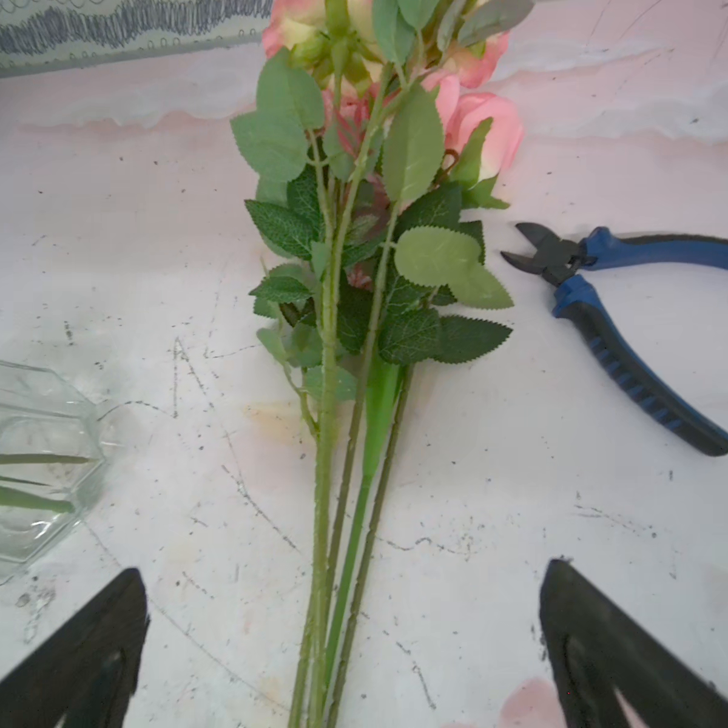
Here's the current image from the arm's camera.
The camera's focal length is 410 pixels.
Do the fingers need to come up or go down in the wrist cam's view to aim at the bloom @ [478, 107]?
up
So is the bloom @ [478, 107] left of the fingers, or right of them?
right
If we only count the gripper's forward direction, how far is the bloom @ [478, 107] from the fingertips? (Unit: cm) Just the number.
21.7
